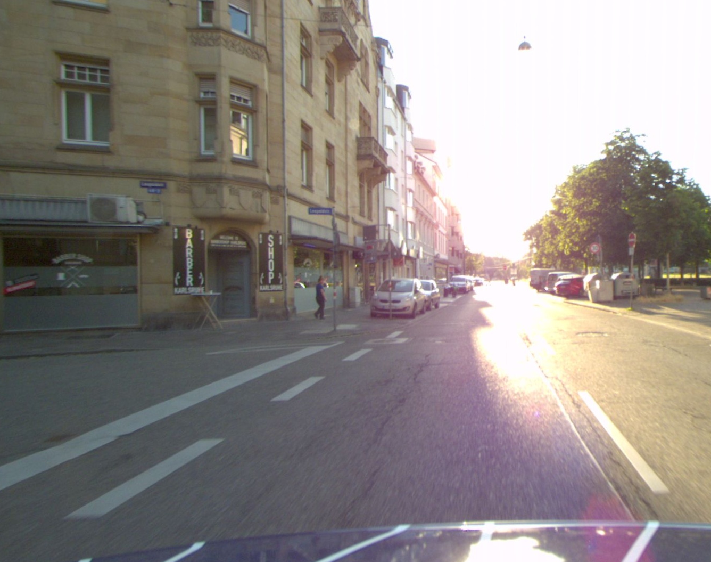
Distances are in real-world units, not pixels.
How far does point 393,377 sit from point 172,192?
10563 millimetres

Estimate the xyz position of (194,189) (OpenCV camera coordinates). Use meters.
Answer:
(-4.42, -2.72, 16.30)

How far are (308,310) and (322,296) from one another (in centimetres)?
198

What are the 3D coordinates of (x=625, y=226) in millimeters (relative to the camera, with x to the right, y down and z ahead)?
(16272, -3370, 26224)

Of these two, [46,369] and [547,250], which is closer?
[46,369]

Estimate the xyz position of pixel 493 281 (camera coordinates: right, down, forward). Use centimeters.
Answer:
(2147, 0, 7229)

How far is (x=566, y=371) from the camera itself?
763cm

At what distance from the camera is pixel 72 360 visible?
13.3 metres

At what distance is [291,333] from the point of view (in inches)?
620

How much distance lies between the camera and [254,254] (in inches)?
701

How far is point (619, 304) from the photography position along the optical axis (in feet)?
70.4

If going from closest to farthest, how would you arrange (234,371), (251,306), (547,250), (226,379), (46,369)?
1. (226,379)
2. (234,371)
3. (46,369)
4. (251,306)
5. (547,250)

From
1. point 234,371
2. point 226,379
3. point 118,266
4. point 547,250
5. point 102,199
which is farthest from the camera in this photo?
point 547,250

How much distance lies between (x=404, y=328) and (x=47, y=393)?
9.37 meters

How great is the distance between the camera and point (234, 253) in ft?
59.2

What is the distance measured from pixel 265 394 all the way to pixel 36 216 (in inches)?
426

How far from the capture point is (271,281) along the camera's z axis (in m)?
18.1

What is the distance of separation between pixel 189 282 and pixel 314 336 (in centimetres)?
422

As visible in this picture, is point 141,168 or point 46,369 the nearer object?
point 46,369

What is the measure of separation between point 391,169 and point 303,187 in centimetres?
1544

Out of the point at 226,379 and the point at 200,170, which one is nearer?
the point at 226,379

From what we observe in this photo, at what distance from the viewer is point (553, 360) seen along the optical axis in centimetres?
866

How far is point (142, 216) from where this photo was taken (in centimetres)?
1596
